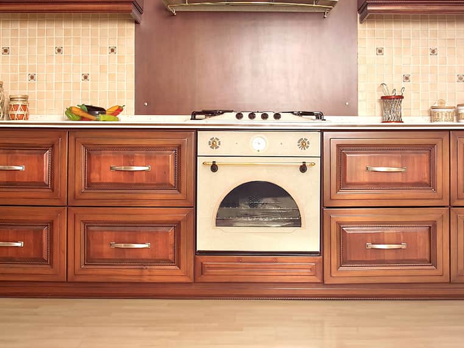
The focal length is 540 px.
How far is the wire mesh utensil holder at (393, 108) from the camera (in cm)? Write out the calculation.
Endpoints: (391, 95), (391, 122)
Real size ≈ 15.7 cm
Apparent size = 122 - 95 = 27 px
Distance from the camera = focal length · real size / apparent size = 540 · 15.7 / 27 = 314.0 cm
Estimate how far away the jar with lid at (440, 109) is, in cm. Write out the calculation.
Endpoints: (429, 110), (455, 110)
Real size ≈ 14.6 cm
Apparent size = 455 - 429 = 26 px
Distance from the camera = focal length · real size / apparent size = 540 · 14.6 / 26 = 303.2 cm
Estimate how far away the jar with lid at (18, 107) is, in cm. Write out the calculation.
Endpoints: (18, 94), (18, 120)
Real size ≈ 14.5 cm
Apparent size = 120 - 94 = 26 px
Distance from the camera = focal length · real size / apparent size = 540 · 14.5 / 26 = 301.2 cm
